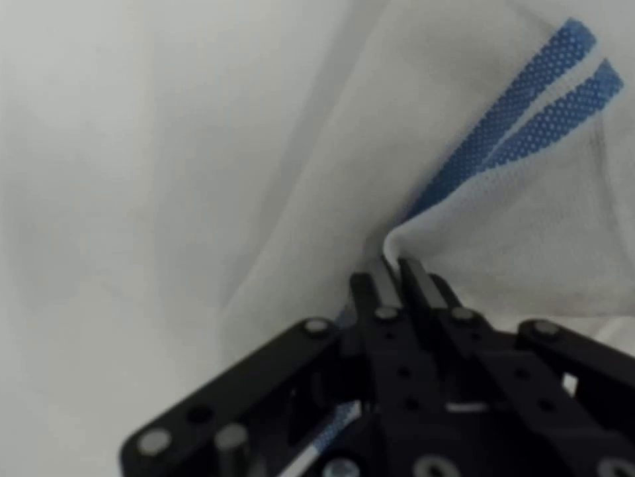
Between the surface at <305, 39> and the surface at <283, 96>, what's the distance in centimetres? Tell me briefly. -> Close to 2.2 cm.
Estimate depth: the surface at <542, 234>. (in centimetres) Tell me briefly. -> 17.6 cm.
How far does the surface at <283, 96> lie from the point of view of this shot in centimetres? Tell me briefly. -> Maybe 18.5 cm.
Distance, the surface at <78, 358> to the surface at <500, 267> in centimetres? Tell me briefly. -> Close to 20.3 cm.
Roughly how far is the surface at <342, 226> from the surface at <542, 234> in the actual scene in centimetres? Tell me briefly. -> About 7.3 cm apart.
